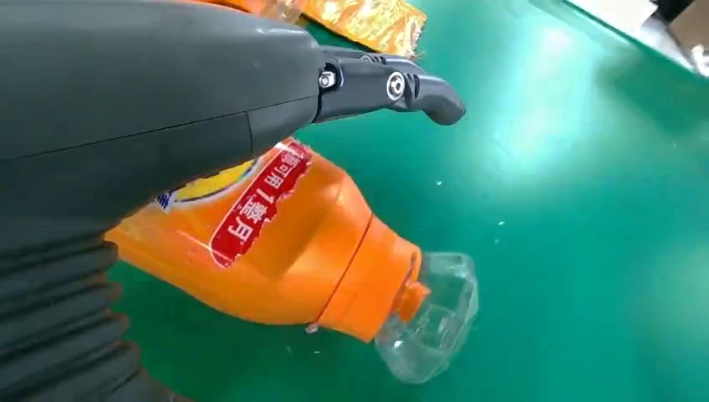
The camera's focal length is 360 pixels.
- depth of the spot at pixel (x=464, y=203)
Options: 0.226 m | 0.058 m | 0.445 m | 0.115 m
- 0.226 m
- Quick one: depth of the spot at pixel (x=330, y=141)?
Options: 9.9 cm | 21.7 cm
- 21.7 cm
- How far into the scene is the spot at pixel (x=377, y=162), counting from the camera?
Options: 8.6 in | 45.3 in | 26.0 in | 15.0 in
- 8.6 in
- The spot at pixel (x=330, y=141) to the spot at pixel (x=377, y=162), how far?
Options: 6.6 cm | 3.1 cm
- 3.1 cm
